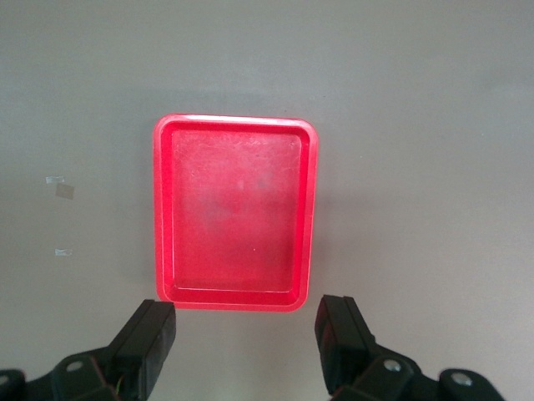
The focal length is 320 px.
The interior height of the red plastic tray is 0.026 m.
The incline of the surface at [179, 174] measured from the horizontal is 0 degrees.
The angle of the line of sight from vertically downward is 10 degrees.
